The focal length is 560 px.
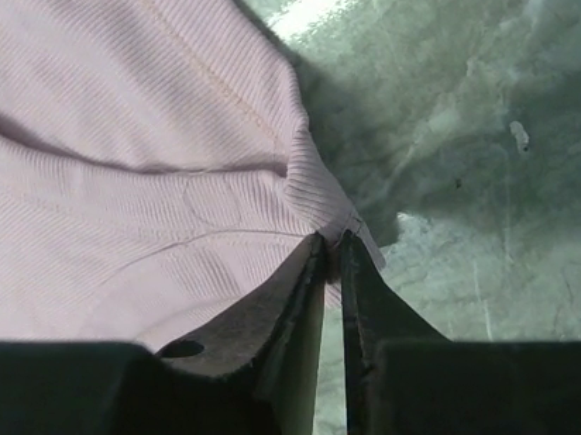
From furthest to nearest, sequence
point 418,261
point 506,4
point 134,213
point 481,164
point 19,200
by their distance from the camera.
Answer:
point 19,200 → point 134,213 → point 418,261 → point 481,164 → point 506,4

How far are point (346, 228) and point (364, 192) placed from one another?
0.012 m

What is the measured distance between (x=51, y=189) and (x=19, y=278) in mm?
56

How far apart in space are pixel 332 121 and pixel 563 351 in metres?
0.127

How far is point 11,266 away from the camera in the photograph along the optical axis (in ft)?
0.776

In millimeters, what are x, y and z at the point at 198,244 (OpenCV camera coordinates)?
(-30, 9, 191)

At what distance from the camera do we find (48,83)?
0.602ft

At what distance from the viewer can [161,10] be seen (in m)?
0.156

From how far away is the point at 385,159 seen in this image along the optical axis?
15.3 cm

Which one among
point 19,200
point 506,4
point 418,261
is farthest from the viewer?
point 19,200

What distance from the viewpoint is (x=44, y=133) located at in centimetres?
19.5

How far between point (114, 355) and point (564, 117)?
0.407 ft

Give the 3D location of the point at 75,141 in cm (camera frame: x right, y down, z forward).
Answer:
(-7.1, -2.6, 19.2)

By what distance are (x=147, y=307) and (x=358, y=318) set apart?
14.4 cm

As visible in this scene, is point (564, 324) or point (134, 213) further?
point (134, 213)

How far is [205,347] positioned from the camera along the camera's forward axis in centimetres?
7.9

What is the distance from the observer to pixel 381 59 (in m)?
0.141

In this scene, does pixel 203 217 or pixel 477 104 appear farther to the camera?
pixel 203 217

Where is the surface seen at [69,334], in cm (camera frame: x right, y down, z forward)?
(-9.1, 4.8, 24.6)

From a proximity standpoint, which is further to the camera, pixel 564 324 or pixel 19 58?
pixel 19 58

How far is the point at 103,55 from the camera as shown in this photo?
0.168m

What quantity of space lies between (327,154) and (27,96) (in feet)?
0.341

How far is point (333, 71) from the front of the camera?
14.7 centimetres
